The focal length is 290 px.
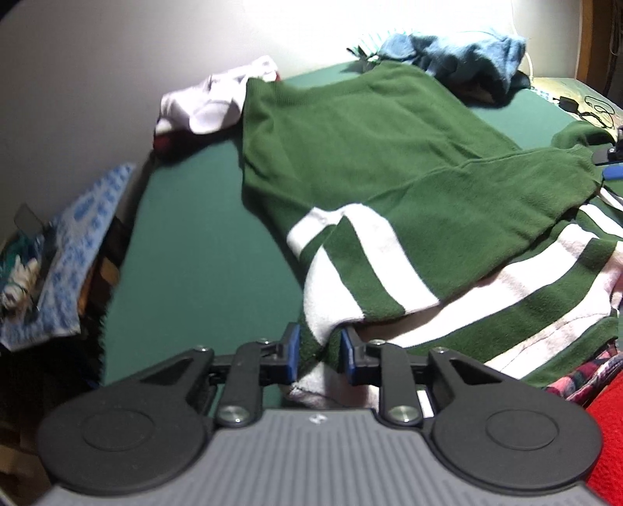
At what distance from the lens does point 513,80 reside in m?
0.405

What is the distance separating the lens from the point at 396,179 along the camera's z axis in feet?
0.979

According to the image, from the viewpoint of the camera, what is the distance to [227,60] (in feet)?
1.824

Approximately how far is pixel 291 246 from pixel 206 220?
13.5 centimetres

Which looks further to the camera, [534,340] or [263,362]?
[534,340]

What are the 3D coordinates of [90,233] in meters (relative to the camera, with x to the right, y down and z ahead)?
(-0.446, -0.048, 0.433)

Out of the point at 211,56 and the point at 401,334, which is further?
the point at 211,56

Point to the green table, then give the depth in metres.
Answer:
(187, 253), 0.313 metres

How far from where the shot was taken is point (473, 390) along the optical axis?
0.212 feet

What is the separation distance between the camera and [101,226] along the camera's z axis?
450 mm

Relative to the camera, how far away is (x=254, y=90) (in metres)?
0.420

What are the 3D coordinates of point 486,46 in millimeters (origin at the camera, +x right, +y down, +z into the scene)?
(280, -356, 328)

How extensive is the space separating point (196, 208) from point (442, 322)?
326mm

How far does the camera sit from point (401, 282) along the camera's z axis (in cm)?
18.0

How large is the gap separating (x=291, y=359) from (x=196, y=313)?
192 millimetres

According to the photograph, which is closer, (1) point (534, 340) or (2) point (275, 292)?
(1) point (534, 340)

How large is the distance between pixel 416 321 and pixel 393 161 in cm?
20.8

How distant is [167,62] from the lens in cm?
50.5
